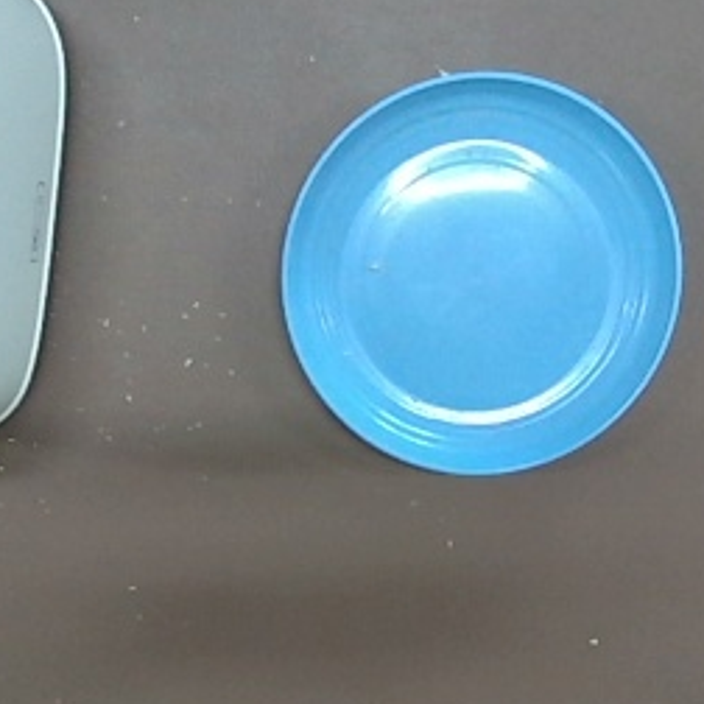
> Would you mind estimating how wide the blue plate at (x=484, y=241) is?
My estimate is 19.7 centimeters.
